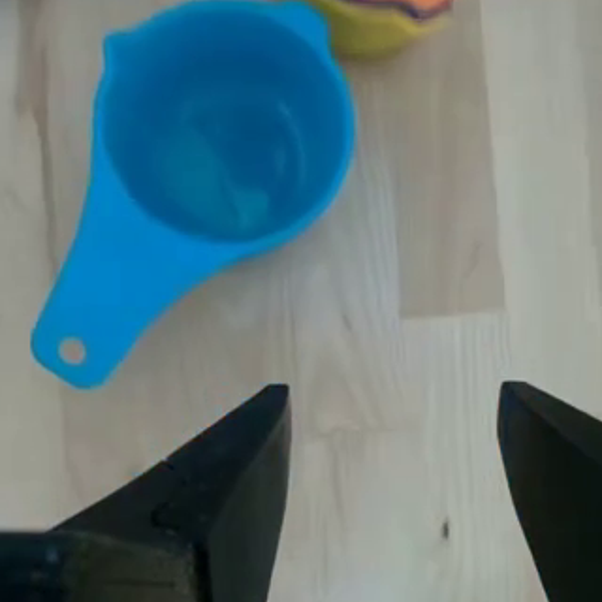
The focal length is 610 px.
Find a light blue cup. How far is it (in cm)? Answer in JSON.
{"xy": [224, 126], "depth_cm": 25.2}
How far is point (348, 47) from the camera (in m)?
0.253
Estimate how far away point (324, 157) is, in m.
0.223
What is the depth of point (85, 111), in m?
0.247
